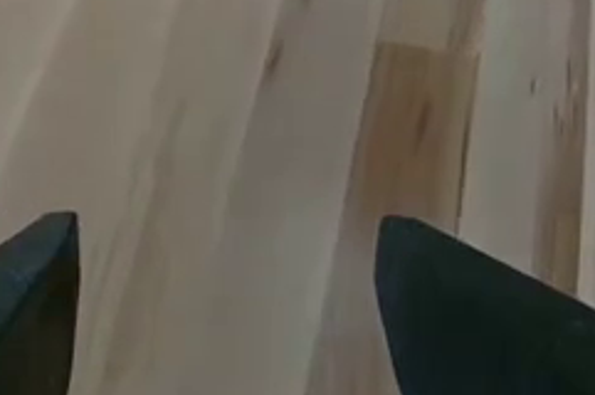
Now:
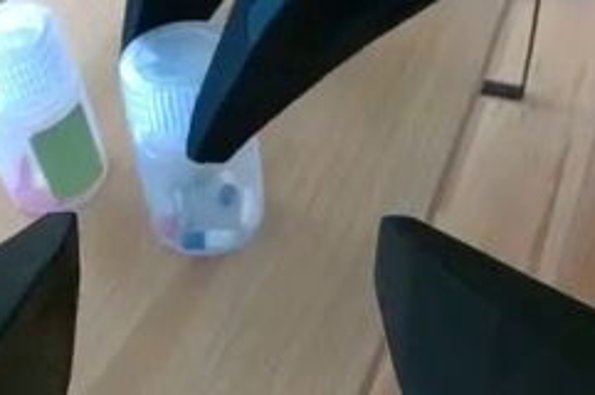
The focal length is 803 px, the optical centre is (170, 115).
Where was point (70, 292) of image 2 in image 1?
on the gripper
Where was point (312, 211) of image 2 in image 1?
out of view
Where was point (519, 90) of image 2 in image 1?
out of view
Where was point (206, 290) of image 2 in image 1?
out of view
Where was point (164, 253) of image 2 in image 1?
out of view
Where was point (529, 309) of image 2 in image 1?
on the gripper
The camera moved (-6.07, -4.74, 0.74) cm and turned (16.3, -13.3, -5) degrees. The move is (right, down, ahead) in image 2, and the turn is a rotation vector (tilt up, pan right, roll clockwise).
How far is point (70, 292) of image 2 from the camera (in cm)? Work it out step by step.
In image 1: it moves with the camera, so can't triangulate
Depth ≈ 9.7 cm
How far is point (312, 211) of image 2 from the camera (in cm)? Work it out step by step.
In image 1: out of view, so can't triangulate
Depth ≈ 23.4 cm
